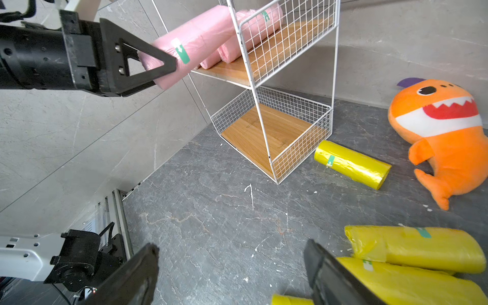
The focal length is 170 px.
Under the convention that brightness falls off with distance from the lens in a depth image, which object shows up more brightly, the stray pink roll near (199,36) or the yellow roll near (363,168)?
the stray pink roll

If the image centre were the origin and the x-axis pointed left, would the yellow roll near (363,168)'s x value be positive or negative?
negative

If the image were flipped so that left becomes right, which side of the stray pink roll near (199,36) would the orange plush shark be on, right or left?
left

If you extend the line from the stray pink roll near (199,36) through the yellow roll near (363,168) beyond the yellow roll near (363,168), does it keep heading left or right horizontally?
right

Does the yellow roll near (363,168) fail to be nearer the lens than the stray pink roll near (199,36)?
yes

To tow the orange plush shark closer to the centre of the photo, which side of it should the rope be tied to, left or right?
left

